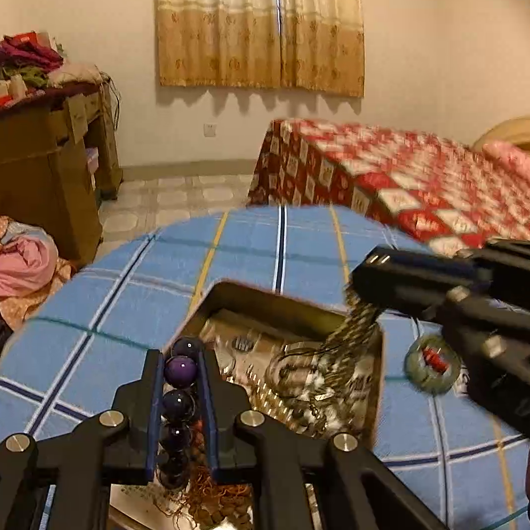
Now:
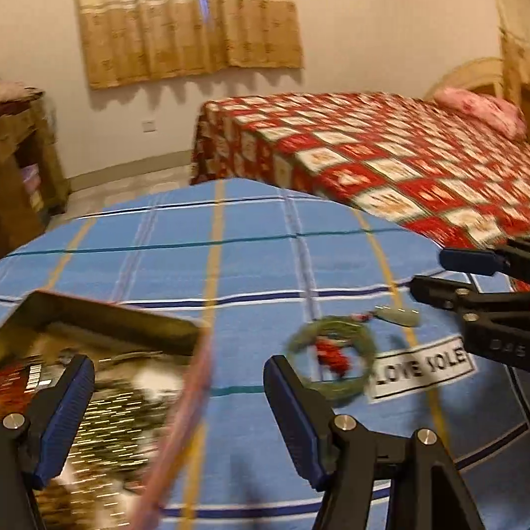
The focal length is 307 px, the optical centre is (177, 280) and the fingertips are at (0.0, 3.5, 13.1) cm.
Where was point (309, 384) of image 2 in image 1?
[424, 378]
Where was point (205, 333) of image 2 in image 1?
[382, 333]
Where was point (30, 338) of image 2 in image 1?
[202, 323]
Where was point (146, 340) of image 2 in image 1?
[311, 334]
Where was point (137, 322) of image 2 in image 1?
[312, 319]
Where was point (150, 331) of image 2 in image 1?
[318, 328]
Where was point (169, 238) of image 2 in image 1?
[304, 252]
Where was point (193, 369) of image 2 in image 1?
[380, 361]
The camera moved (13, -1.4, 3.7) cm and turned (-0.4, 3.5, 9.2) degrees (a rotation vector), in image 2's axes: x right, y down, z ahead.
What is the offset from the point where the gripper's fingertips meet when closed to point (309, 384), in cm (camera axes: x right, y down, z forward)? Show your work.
In image 1: (424, 378)
Lens distortion: too large to triangulate
Estimated depth: about 16.7 cm
Right of the camera: about 8.0 cm
Down from the camera: about 6.3 cm
Offset = (right, down, depth) - fingertips = (8.0, 6.3, 16.7) - (0.0, 3.5, 13.1) = (8.0, 2.8, 3.6) cm
Between the fingers? no
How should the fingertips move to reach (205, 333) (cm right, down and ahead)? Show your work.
In image 1: (382, 333)
Lens distortion: too large to triangulate
Estimated depth: about 16.2 cm
Right of the camera = (x - centre x) * depth / focal length = (205 - 177) * 16.2 / 307 = 1.5 cm
Down from the camera = (y - centre y) * depth / focal length = (333 - 280) * 16.2 / 307 = 2.8 cm
Offset = (right, down, depth) - fingertips = (1.5, 2.8, 16.2) - (0.0, 3.5, 13.1) = (1.5, -0.7, 3.1) cm
Between the fingers? no
